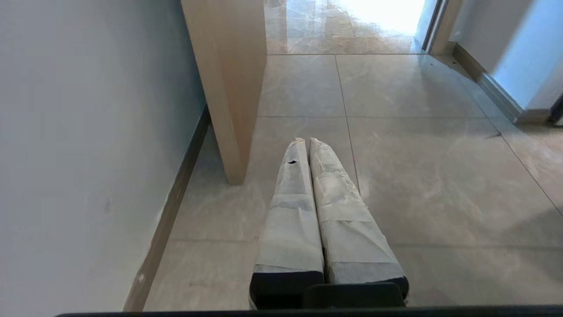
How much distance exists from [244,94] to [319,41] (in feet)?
3.542

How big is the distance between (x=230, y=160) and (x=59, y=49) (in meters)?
0.524

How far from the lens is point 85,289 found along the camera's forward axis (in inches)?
21.35

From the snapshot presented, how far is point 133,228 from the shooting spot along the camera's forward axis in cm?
70.7

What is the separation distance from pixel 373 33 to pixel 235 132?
1525mm

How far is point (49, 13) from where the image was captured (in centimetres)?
44.9

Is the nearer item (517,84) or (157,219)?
(157,219)

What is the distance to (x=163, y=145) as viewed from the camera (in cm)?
86.1

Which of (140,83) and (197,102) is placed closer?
(140,83)

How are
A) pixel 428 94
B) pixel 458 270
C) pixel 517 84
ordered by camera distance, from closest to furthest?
1. pixel 458 270
2. pixel 517 84
3. pixel 428 94

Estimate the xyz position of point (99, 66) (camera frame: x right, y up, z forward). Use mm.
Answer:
(-362, 195, 569)

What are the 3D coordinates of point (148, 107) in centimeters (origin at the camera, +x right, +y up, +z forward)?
(-35.7, 15.1, 76.7)

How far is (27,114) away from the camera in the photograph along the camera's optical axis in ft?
1.369

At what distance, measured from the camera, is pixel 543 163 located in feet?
3.426

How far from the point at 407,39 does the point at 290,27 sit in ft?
2.558

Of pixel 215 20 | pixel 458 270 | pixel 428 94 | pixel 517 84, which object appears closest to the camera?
pixel 215 20

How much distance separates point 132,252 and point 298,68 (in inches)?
49.43

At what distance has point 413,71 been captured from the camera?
1.550 metres

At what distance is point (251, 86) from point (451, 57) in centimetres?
122.8

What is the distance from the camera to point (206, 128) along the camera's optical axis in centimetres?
122.7

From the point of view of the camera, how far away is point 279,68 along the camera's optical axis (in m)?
1.598

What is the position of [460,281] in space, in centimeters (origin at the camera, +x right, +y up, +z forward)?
(47.2, -30.9, 75.7)

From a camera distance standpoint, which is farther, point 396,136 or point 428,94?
point 428,94
